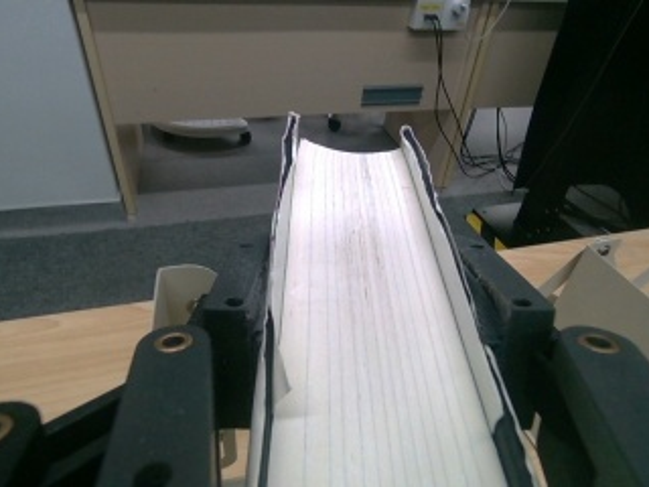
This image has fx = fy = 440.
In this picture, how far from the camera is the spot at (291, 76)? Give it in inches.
approximately 55 inches
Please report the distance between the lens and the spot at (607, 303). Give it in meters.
approximately 0.22 meters
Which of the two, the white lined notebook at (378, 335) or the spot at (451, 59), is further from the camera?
the spot at (451, 59)
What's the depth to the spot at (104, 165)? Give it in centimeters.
approximately 142 centimeters
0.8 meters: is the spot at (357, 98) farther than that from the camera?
yes
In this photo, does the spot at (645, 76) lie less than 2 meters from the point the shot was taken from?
yes
